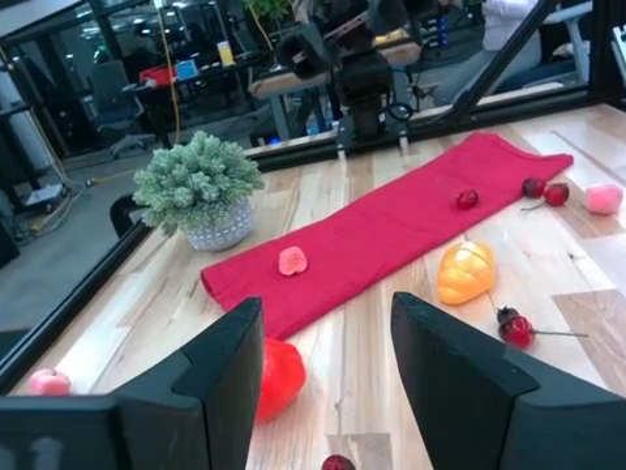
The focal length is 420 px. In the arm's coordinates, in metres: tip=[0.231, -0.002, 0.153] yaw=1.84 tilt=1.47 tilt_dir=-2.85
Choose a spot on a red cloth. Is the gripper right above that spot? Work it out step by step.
Red cloth: at (386, 235)
Where the gripper would land: below the picture
Gap right in the picture ≈ 0.067 m
Gap up in the picture ≈ 0.331 m
Picture right, in the arm's axes = (cos(yaw), sin(yaw)) = (cos(1.84), sin(1.84)) = (-0.266, 0.964)
Picture up, in the arm's axes = (-sin(yaw), cos(yaw)) = (-0.964, -0.266)
Move = gap right · picture right + gap up · picture up = 0.067 · (-0.266, 0.964) + 0.331 · (-0.964, -0.266) = (-0.337, -0.023) m
Target = tip + move = (0.231, -0.002) + (-0.337, -0.023) = (-0.106, -0.025) m
Distance to move = √((-0.337)² + (-0.023)²) = 0.338 m
Lined up (within 0.02 m)? 0.338 ≥ 0.02, so no
